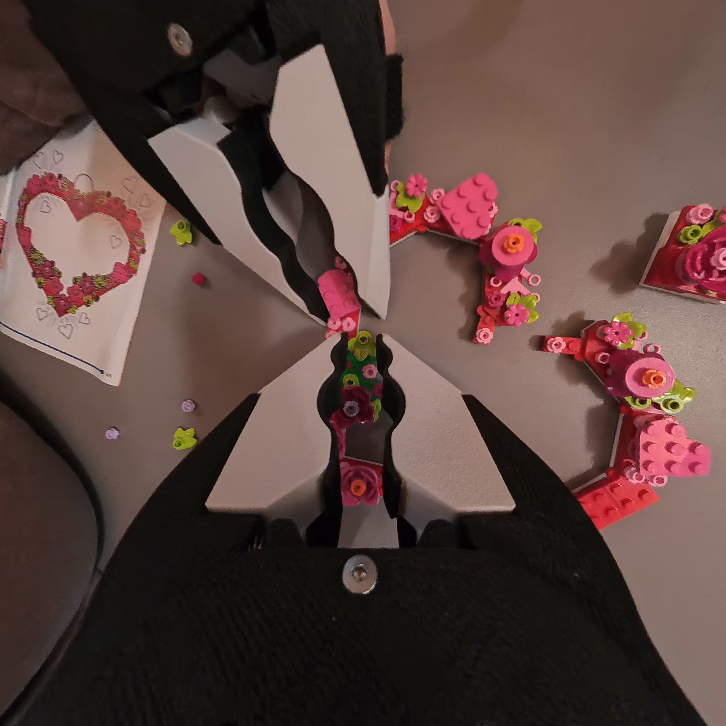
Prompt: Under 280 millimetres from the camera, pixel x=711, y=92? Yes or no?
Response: Yes

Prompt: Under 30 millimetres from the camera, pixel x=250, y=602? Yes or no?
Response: No

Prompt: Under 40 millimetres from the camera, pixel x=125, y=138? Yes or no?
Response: No

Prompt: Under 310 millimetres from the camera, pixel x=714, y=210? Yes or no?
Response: Yes

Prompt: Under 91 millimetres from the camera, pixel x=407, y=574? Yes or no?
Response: Yes

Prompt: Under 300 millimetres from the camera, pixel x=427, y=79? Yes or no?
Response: Yes

